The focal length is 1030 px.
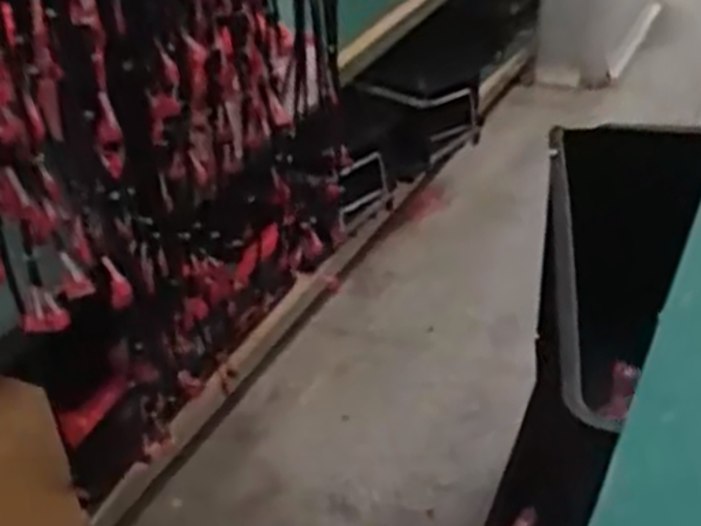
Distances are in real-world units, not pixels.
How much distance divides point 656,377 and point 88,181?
2.293 ft

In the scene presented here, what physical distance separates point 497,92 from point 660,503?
2449 mm

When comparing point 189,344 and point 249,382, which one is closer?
point 189,344

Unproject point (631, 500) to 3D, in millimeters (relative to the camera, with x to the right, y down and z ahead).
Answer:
(144, 122, 508)

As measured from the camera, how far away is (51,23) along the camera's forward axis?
0.988m

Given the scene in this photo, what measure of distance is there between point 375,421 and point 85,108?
89.5cm

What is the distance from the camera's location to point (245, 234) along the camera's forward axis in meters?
1.465

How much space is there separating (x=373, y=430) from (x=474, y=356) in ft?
0.786

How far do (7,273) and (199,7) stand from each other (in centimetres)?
38.2

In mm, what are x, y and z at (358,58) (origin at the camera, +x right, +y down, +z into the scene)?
(18, -358, 1896)

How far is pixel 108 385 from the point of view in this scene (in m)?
1.303

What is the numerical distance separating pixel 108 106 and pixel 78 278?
176 millimetres

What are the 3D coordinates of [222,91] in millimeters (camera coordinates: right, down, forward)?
(-150, -202, 1291)

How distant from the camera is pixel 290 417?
1.765 m

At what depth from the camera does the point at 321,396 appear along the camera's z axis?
1.804 m

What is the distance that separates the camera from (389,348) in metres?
1.876

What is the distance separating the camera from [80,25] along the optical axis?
1041 mm

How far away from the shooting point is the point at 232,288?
4.883ft

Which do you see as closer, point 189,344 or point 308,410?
point 189,344

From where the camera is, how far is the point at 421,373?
1.840m
